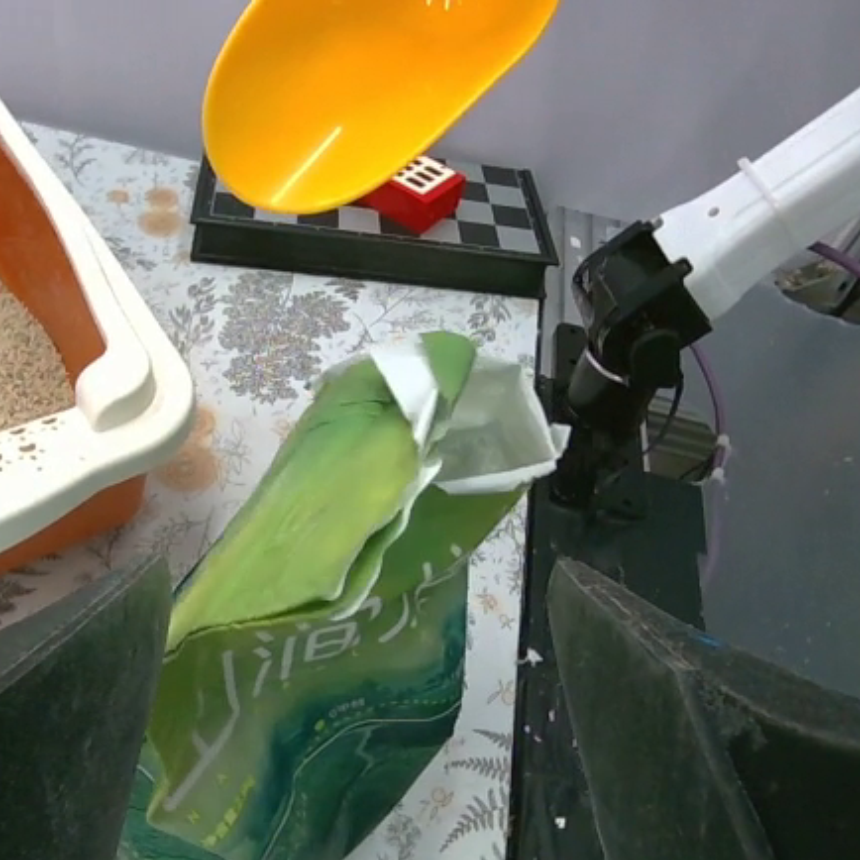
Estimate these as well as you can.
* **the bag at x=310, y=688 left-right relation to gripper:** Left.
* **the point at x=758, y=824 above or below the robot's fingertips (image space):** Below.
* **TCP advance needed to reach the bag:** 4 centimetres.
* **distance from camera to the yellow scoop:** 22 centimetres.
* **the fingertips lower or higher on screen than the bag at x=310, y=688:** Higher.
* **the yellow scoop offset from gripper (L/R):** 1 centimetre to the left.
